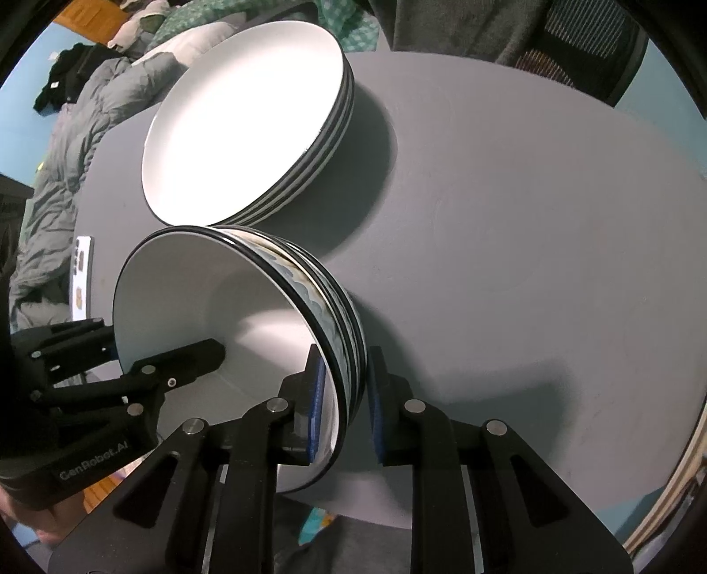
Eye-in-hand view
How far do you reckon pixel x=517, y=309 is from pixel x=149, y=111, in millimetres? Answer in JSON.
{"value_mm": 424}
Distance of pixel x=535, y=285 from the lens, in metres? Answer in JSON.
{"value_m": 0.133}
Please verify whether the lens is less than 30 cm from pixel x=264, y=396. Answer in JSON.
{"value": true}
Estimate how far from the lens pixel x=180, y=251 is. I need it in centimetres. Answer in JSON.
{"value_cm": 9.6}
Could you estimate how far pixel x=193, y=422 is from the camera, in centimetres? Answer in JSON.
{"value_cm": 6.5}
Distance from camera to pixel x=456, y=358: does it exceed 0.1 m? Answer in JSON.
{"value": true}
